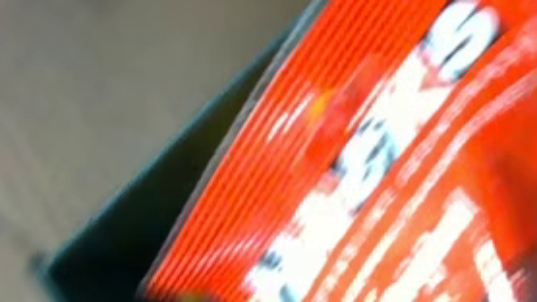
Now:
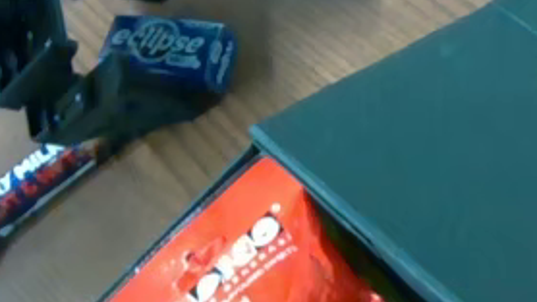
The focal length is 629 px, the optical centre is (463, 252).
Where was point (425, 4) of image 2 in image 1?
out of view
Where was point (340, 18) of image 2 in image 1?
out of view
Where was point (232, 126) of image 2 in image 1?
out of view
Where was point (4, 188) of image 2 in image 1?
out of view
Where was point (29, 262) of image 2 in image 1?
out of view
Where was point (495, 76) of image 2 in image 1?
out of view
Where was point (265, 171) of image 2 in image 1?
out of view
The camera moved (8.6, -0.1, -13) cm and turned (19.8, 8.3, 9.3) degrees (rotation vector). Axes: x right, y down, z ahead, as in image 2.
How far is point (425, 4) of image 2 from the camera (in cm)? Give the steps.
In image 1: out of view, so can't triangulate
Estimated depth ~ 39.6 cm
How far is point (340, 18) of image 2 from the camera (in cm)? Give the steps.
In image 1: out of view, so can't triangulate
Estimated depth ~ 40.0 cm
